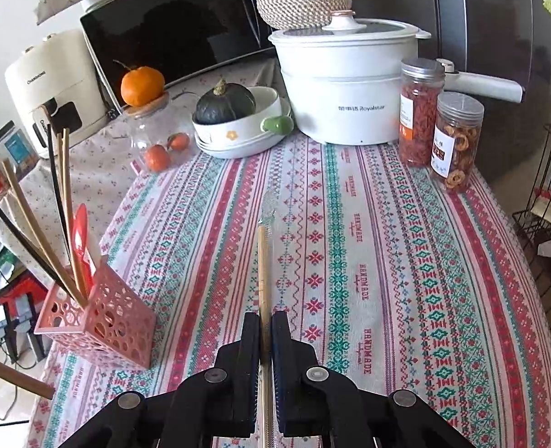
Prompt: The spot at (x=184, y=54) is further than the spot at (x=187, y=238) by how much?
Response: 0.144 meters

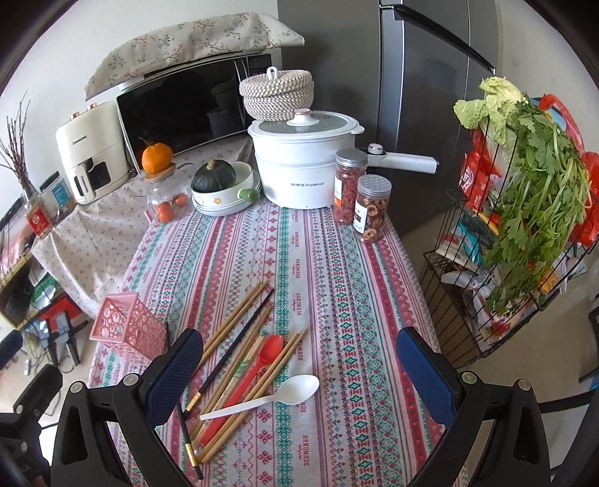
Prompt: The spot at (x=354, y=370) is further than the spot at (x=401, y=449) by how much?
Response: 0.084 meters

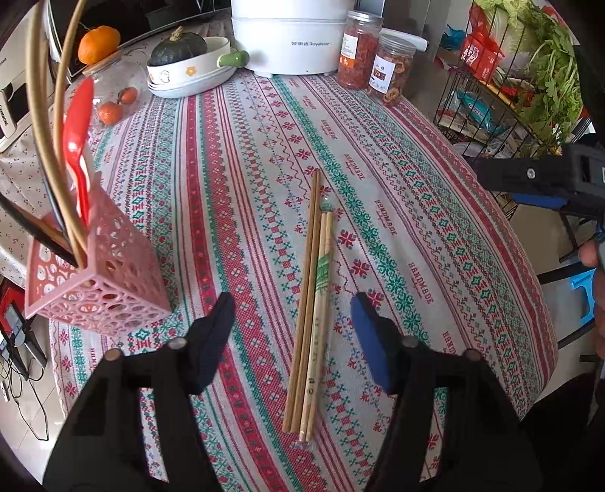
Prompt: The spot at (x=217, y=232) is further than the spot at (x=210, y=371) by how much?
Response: 0.124 meters

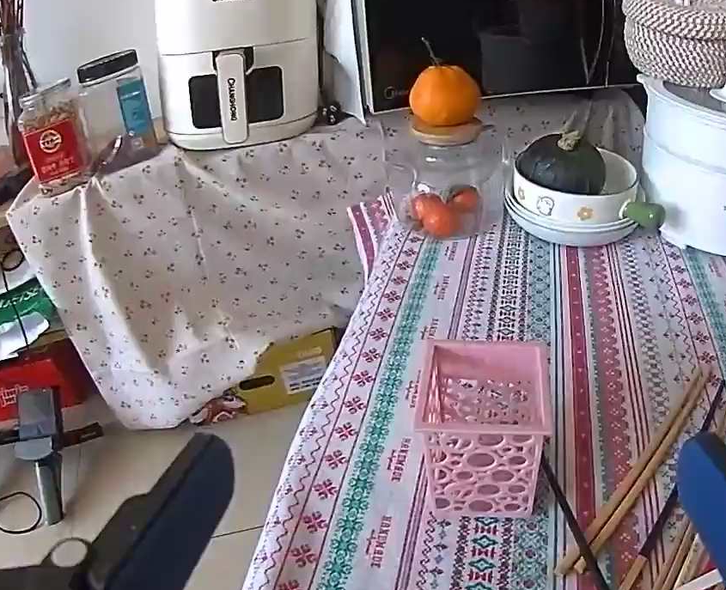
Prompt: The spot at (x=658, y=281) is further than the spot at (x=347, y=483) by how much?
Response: 0.132 meters

